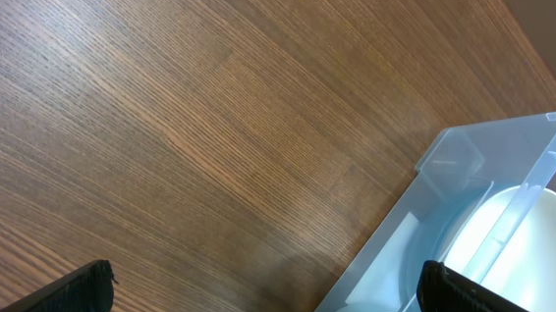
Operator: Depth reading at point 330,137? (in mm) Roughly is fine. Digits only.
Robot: 325
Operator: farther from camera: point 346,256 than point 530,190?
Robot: yes
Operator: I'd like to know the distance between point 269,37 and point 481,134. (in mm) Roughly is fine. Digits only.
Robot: 229
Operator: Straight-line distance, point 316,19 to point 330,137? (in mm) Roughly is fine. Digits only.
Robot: 116
